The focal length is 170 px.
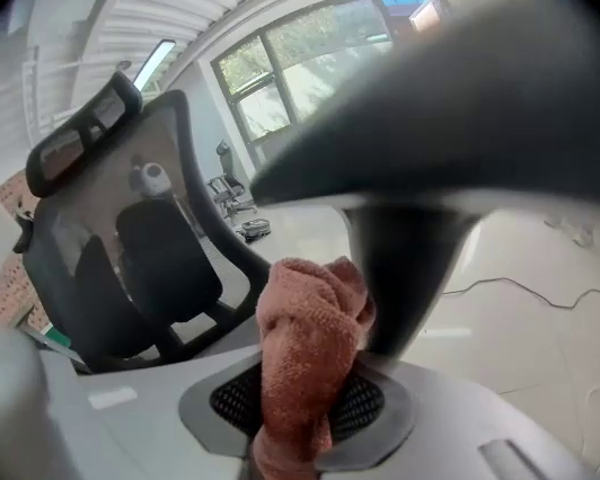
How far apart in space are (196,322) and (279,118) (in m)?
2.901

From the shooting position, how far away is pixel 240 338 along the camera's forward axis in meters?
0.240

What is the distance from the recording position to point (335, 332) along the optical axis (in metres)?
0.056

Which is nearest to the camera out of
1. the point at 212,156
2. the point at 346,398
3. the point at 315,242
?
the point at 346,398

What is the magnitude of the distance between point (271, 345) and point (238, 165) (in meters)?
3.082

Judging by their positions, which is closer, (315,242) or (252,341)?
(252,341)

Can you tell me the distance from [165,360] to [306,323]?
389 mm

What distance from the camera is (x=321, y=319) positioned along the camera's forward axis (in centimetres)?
5.7

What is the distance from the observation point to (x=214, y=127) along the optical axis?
2.412 meters

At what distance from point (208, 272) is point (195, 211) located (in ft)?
0.365

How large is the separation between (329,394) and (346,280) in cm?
5.4

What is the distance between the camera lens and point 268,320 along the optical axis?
6.3cm

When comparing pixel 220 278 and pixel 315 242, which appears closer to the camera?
pixel 220 278

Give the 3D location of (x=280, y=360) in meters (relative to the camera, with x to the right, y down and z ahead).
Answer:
(-0.008, 0.047, 0.057)

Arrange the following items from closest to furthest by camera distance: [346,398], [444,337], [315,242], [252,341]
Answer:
[346,398] < [252,341] < [444,337] < [315,242]

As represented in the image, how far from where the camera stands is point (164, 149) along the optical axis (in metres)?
0.284

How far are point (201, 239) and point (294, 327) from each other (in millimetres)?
279

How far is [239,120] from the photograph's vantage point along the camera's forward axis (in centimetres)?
252.2

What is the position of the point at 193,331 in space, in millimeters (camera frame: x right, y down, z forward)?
(-217, 179, 279)

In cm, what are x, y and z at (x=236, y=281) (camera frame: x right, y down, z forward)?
(-12.0, 7.6, 30.1)

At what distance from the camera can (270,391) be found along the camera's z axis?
2.20 inches

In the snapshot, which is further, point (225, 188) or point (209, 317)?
point (225, 188)

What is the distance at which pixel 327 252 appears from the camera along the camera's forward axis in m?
1.134
